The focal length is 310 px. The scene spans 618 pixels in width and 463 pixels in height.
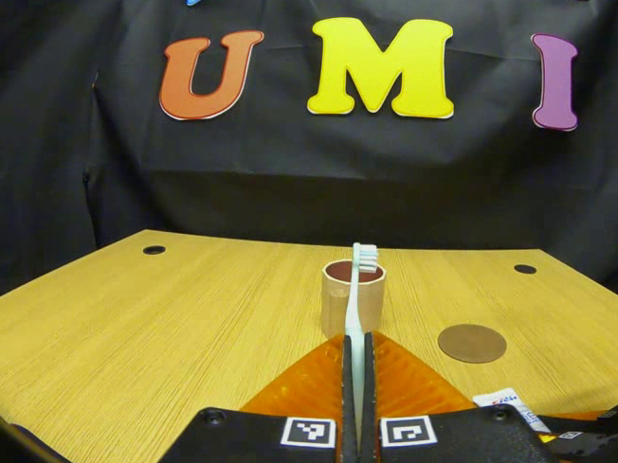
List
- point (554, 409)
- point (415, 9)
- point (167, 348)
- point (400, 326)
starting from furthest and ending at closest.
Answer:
1. point (415, 9)
2. point (400, 326)
3. point (167, 348)
4. point (554, 409)

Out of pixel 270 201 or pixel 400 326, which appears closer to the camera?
pixel 400 326

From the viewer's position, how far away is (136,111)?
0.676 meters

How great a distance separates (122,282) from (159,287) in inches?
3.15

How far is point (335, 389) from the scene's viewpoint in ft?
0.317

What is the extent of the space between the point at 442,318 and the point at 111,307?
0.500m

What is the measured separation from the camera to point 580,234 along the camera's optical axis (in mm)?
568

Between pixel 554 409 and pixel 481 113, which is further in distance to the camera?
pixel 481 113

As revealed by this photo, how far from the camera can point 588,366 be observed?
21.8cm

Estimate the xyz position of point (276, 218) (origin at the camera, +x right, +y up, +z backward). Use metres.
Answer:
(-0.079, 0.035, -0.720)

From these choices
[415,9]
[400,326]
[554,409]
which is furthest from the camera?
[415,9]

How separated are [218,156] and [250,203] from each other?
150 mm

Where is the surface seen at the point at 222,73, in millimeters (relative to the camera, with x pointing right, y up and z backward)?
(-236, 442, -648)

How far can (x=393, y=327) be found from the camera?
1.252 ft

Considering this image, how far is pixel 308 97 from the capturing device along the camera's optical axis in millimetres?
639

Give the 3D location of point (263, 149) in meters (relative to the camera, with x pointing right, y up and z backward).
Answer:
(-0.111, 0.213, -0.673)

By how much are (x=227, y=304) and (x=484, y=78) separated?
2.529 feet

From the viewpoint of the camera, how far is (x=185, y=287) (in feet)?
1.580

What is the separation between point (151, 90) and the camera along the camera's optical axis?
665 millimetres

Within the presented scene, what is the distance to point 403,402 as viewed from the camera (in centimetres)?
8.4

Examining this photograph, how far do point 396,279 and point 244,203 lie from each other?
0.409 m

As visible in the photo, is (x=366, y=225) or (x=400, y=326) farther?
(x=366, y=225)

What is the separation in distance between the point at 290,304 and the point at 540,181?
0.678 metres
